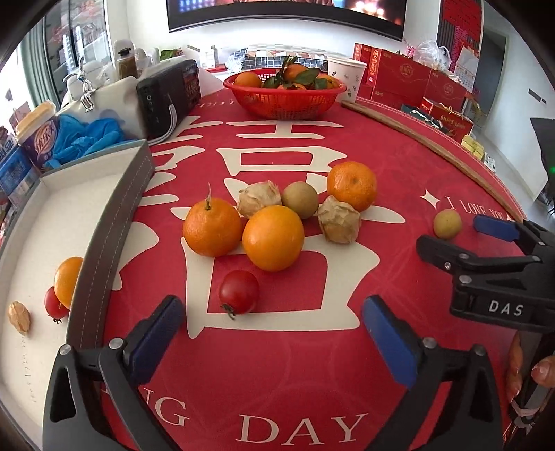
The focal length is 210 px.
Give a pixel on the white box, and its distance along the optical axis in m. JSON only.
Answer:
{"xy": [114, 222], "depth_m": 0.121}

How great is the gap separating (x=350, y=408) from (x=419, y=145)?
32.1cm

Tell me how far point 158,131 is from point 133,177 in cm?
11.7

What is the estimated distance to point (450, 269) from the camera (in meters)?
0.09

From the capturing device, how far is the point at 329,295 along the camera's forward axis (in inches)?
4.58

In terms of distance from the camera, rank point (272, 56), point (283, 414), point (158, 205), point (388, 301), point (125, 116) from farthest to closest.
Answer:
1. point (272, 56)
2. point (125, 116)
3. point (158, 205)
4. point (388, 301)
5. point (283, 414)

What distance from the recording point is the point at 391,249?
13.4cm

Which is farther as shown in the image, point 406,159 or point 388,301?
point 406,159

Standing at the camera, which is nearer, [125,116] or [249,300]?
[249,300]

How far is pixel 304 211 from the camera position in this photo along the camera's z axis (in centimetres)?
13.3

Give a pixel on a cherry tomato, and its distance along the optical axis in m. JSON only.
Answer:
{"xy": [238, 291], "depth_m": 0.099}

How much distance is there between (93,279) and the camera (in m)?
0.09

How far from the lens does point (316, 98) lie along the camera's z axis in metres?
0.21

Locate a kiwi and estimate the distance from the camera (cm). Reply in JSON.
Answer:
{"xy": [300, 200], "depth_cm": 13.1}

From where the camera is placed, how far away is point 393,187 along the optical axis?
0.17m

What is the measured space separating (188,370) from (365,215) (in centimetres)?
15.7

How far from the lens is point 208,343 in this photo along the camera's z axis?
0.329 ft

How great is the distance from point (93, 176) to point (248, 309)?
0.765 feet

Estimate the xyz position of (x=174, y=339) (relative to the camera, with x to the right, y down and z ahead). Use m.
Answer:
(-0.054, 0.057, 0.100)

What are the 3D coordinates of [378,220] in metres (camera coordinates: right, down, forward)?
(0.082, -0.013, 0.149)
